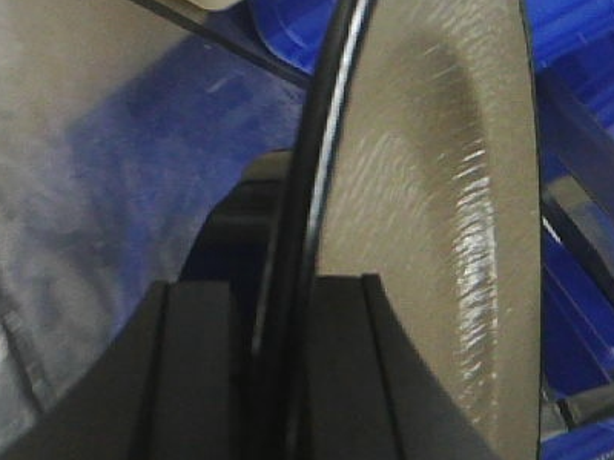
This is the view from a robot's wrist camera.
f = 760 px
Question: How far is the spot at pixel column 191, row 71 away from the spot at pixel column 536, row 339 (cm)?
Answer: 42.4cm

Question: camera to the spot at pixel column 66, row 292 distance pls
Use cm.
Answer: 40.0cm

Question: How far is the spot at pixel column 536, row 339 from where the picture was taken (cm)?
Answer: 26.9cm

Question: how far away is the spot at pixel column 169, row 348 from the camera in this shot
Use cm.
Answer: 9.5cm

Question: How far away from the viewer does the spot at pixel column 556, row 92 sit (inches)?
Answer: 39.9in

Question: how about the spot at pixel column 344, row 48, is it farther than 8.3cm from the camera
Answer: Yes

